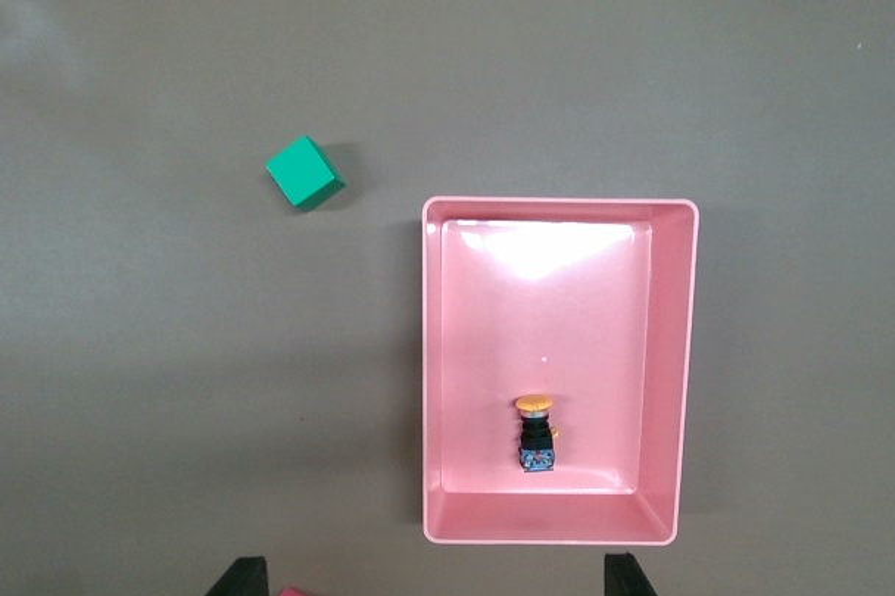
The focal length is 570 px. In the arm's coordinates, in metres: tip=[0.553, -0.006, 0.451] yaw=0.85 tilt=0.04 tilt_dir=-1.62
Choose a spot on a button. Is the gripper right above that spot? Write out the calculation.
Button: at (538, 433)
Where the gripper would land: (474, 351)
Error right in the image: about 0.066 m
Error up in the image: about -0.083 m
Image right, in the arm's axes = (cos(yaw), sin(yaw)) = (cos(0.85), sin(0.85)) = (0.660, 0.751)
Image up, in the arm's axes = (-sin(yaw), cos(yaw)) = (-0.751, 0.660)
Move = error right * image right + error up * image up = 0.066 * (0.660, 0.751) + (-0.083) * (-0.751, 0.660) = (0.106, -0.005) m
New position = tip + move = (0.553, -0.006) + (0.106, -0.005) = (0.659, -0.011) m
Distance to move = sqrt(0.106^2 + (-0.005)^2) = 0.106 m
Lined up (within 0.02 m)? 0.106 >= 0.02, so no
